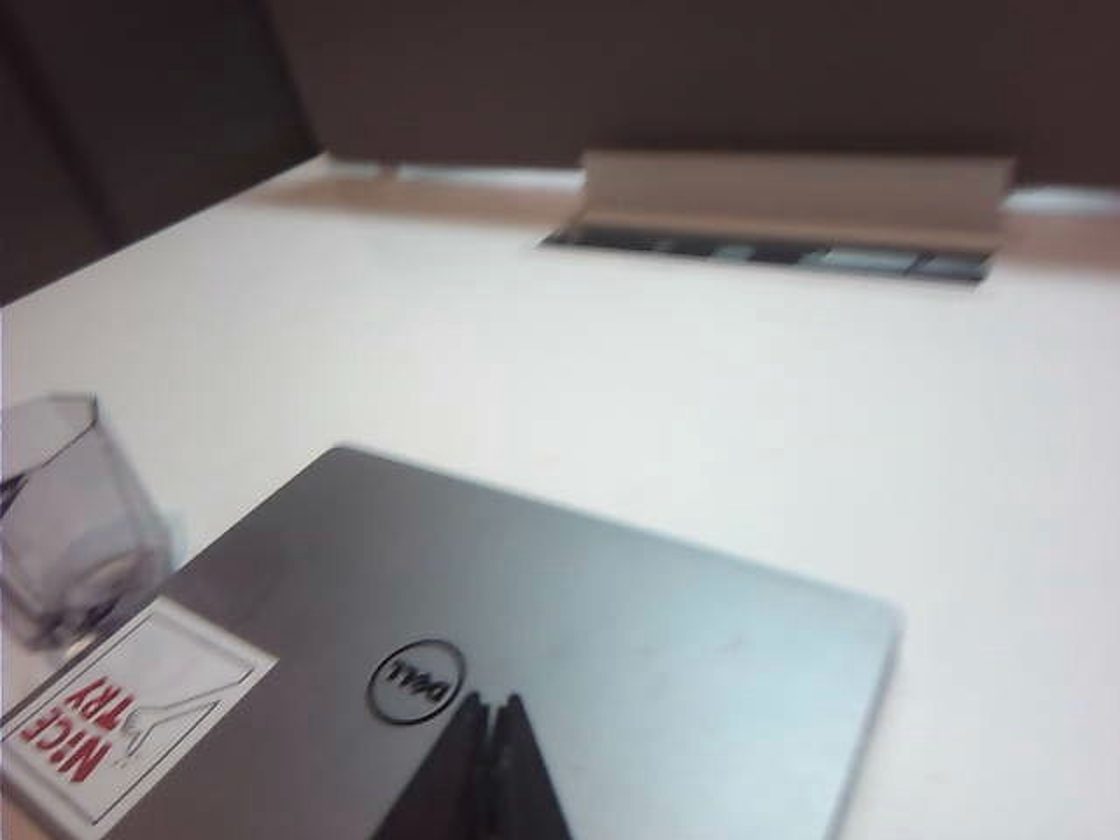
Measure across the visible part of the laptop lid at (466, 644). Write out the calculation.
True size ≈ 35.5 cm
Opposite edges: (90, 644), (898, 644)
Size in the image = 898 - 90 = 808 px
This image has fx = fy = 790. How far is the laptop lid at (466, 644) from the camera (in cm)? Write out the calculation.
Distance = focal length · true size / size in the image = 790 · 35.5 / 808 = 34.7 cm
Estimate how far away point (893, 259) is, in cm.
59.7
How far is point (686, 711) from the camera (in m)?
0.293
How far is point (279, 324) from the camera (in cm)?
69.4
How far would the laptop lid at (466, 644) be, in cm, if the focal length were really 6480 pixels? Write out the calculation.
Distance = focal length · true size / size in the image = 6480 · 35.5 / 808 = 284.7 cm
